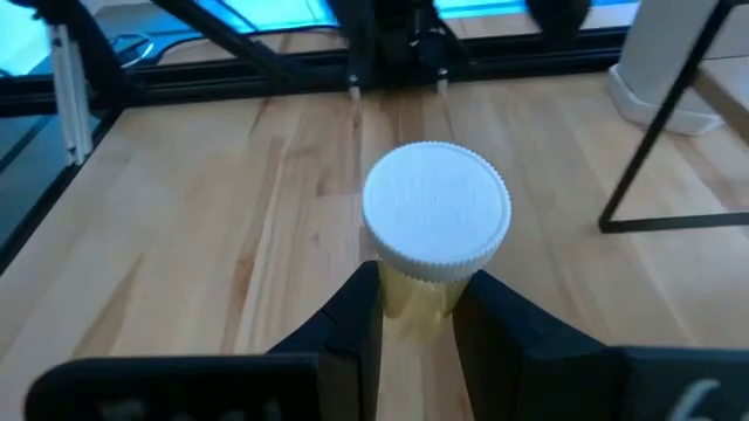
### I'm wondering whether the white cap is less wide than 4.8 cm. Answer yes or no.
Yes

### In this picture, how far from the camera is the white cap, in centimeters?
6.4 cm

